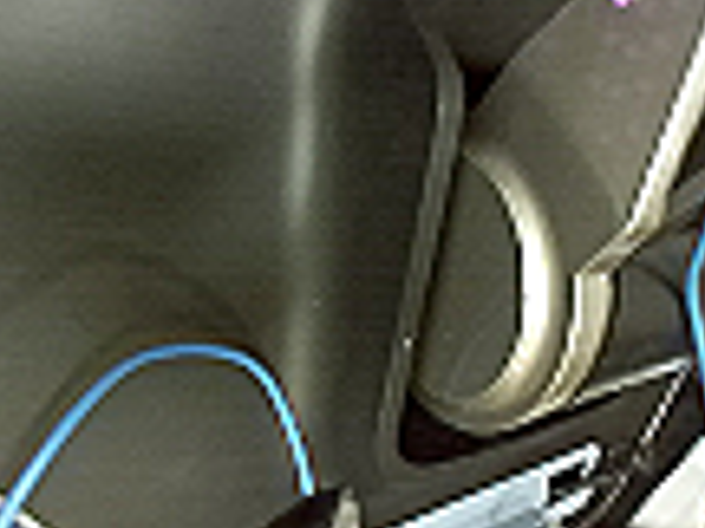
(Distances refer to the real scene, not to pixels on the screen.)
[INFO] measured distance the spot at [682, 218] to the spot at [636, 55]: 5.2 centimeters
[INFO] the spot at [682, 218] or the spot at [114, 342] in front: the spot at [682, 218]
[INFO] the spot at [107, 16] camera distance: 18.6 centimeters
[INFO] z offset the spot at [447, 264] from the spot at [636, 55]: 5.8 centimeters
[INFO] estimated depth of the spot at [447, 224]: 22.8 centimeters
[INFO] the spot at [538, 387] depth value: 20.0 centimeters
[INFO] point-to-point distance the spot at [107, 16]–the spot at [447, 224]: 13.1 centimeters
